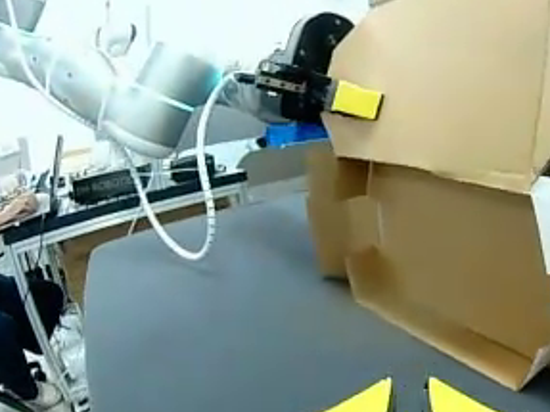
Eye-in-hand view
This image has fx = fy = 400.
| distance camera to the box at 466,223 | 26.6 centimeters |
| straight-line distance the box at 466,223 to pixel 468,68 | 11.4 centimeters |
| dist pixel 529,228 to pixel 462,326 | 11.4 centimeters |
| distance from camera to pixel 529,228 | 21.4 centimeters |
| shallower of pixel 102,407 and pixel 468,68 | Pixel 468,68 |
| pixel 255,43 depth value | 346.6 centimeters |
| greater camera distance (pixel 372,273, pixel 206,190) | Pixel 206,190 |
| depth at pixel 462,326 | 28.9 centimeters |
